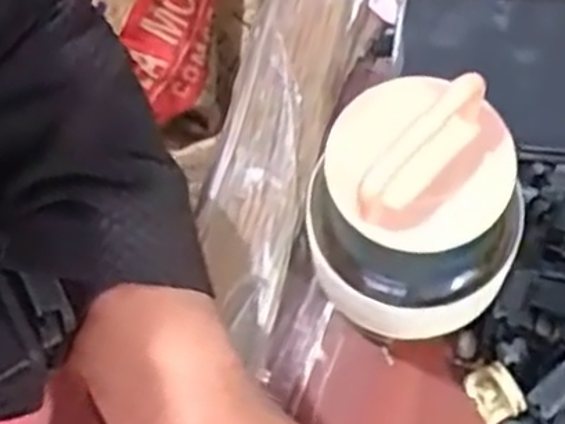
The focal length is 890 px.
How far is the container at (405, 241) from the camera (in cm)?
31.0
